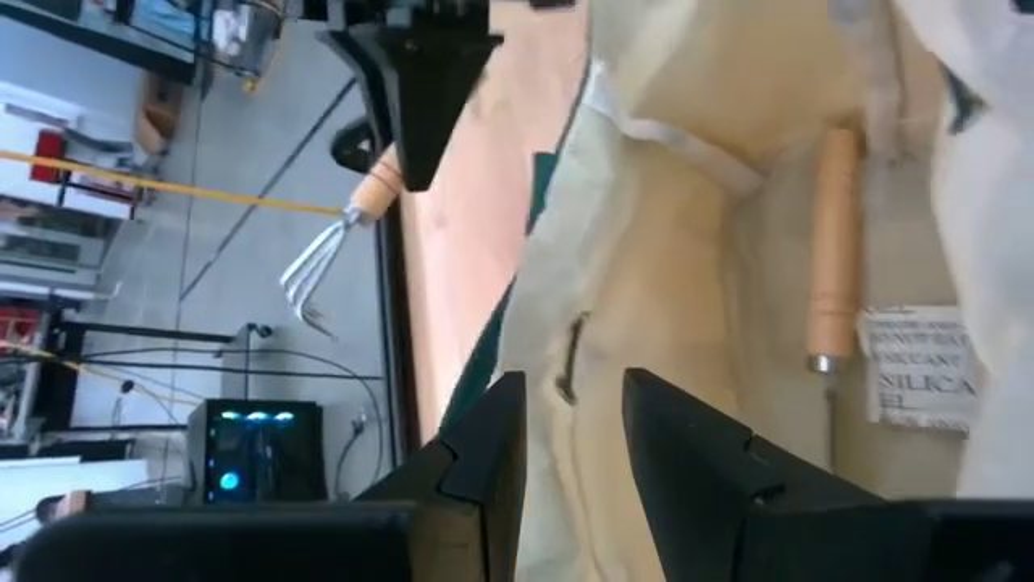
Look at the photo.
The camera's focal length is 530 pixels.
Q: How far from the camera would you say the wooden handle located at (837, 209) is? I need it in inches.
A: 8.7
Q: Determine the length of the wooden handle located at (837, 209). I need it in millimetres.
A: 95
